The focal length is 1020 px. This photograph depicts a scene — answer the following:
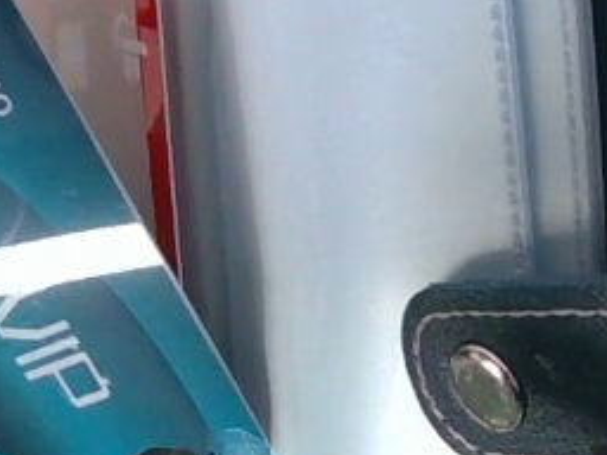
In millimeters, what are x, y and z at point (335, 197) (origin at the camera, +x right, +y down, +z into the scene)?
(4, -4, 126)

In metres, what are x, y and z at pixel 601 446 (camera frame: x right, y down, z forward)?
(0.027, 0.020, 0.092)

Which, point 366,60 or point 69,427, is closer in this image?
point 366,60

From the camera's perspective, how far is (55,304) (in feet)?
0.491

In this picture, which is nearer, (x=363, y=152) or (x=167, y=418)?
(x=363, y=152)

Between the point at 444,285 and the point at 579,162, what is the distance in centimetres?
1.8

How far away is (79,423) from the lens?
0.515 ft

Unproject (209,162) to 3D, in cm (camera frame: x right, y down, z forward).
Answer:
(-1.3, -1.0, 14.9)

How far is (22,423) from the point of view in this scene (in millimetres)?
160

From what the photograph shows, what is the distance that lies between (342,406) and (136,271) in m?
0.034

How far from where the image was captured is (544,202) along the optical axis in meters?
0.100

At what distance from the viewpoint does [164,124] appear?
0.499 ft

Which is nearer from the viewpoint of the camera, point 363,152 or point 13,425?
point 363,152

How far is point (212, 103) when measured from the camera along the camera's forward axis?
146mm

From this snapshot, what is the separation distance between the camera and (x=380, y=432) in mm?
129

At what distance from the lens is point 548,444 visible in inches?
3.90

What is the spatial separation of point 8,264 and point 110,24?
40 mm

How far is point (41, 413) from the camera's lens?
15.8 cm

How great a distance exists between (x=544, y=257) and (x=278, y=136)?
0.044 m

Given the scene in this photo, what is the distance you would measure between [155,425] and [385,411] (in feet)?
0.137
